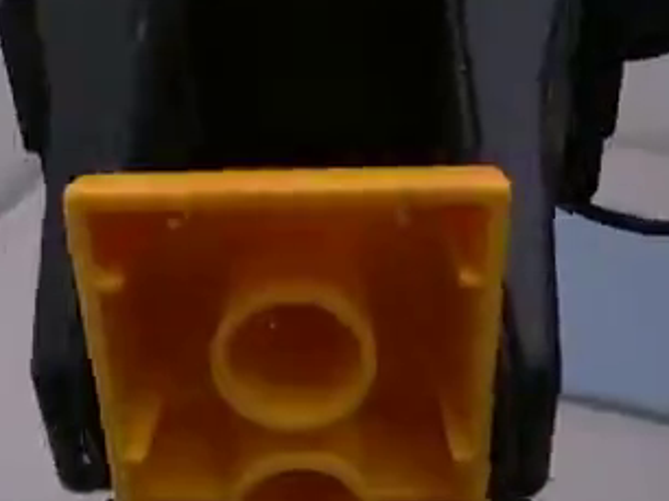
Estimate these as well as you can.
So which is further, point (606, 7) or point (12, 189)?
point (12, 189)

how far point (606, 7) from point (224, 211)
4.1 inches

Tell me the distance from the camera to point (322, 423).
2.7 inches

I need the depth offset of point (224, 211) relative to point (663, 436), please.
-18.7 inches

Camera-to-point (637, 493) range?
19.4 inches

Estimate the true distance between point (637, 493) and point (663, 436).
2.3 inches

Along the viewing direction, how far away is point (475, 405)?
2.7 inches

